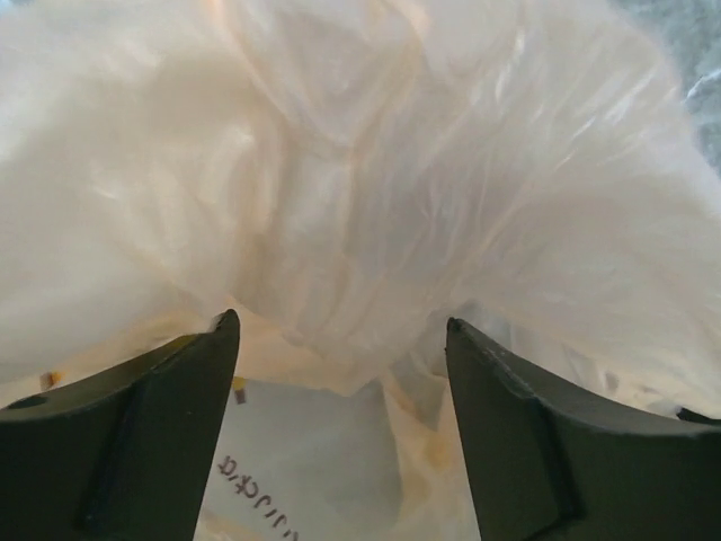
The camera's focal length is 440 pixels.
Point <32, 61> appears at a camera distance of 228 millimetres.
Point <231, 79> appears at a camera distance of 247 millimetres.
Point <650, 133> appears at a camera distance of 291 millimetres.
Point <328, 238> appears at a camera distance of 245 millimetres.
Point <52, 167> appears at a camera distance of 225 millimetres.
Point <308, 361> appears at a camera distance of 243 millimetres.
